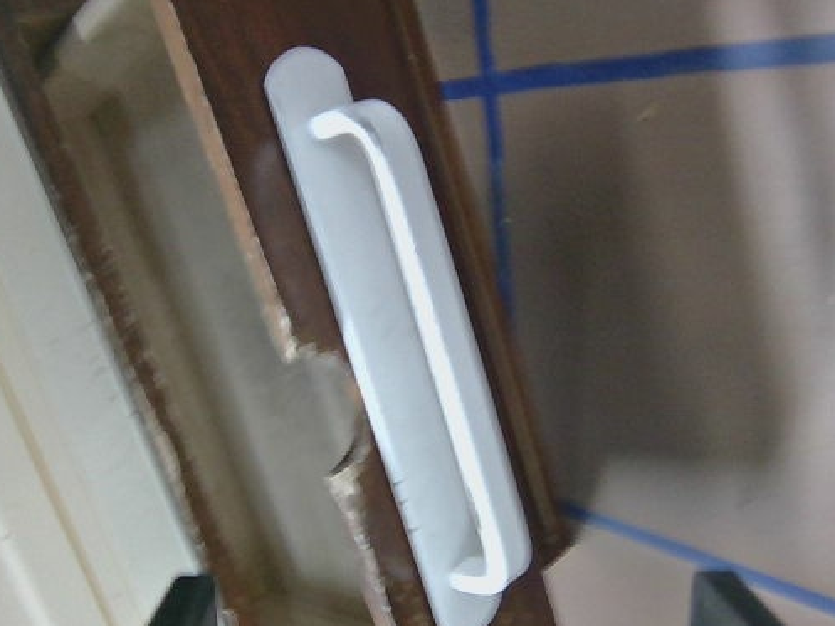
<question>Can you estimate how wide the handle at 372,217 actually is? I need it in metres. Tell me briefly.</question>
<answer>Maybe 0.041 meters.</answer>
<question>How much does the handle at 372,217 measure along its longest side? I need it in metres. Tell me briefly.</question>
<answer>Looks like 0.197 meters.</answer>
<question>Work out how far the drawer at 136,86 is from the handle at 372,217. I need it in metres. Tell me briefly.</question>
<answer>About 0.122 meters, straight-line.</answer>
